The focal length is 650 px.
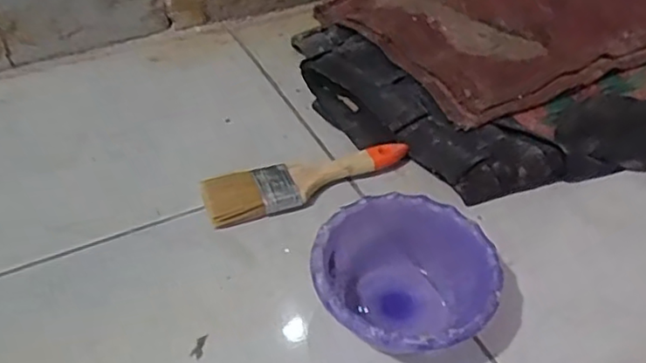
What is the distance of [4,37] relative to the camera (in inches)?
25.83

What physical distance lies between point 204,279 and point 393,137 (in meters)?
0.22

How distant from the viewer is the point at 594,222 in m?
0.56

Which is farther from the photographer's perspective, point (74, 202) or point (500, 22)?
point (500, 22)

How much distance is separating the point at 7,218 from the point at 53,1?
9.73 inches

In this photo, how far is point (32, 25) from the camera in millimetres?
658

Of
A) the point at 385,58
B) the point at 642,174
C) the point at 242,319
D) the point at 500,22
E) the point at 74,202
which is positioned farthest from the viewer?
the point at 500,22

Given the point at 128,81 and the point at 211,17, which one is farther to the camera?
the point at 211,17

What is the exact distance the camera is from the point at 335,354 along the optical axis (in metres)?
0.45

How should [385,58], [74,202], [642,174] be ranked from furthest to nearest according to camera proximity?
[385,58], [642,174], [74,202]

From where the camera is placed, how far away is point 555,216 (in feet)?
1.86

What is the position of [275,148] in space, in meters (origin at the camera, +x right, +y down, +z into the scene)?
(-0.045, -0.031, 0.617)

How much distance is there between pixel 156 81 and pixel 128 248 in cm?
22.0

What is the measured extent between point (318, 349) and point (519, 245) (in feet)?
0.65

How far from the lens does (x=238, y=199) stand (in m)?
0.53

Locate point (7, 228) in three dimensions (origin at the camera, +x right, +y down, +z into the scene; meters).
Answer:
(-0.250, 0.037, 0.514)

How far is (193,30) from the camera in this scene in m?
0.74

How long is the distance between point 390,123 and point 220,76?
20.2 cm

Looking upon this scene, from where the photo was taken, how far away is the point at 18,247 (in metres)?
0.50

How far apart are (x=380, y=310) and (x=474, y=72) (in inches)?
11.32

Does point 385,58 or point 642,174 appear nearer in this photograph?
point 642,174

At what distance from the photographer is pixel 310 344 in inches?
17.99

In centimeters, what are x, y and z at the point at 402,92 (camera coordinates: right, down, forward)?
(7.7, -8.7, 62.9)
